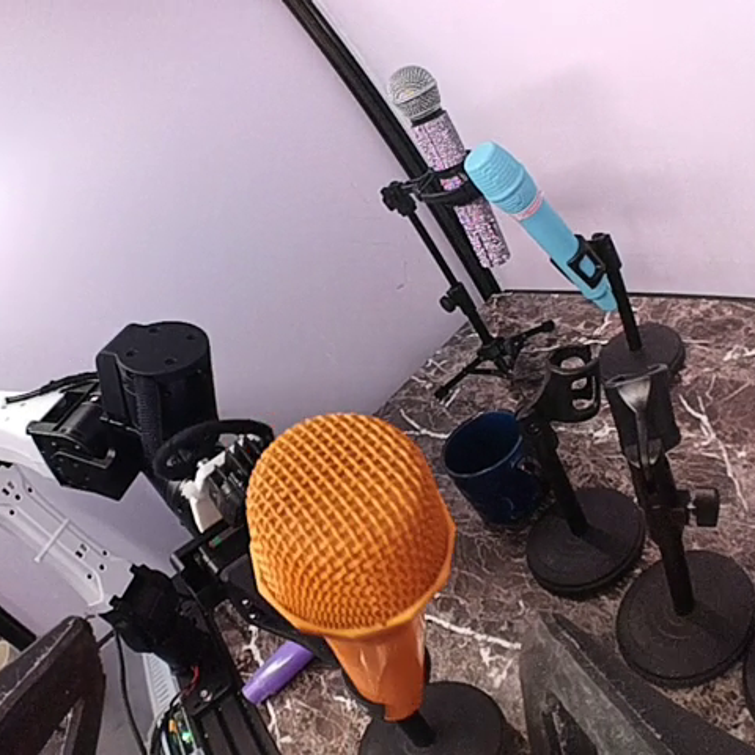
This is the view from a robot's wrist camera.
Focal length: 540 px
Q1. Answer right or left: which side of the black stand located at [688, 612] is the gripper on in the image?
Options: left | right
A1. left

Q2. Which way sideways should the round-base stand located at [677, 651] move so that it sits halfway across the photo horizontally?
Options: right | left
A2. left

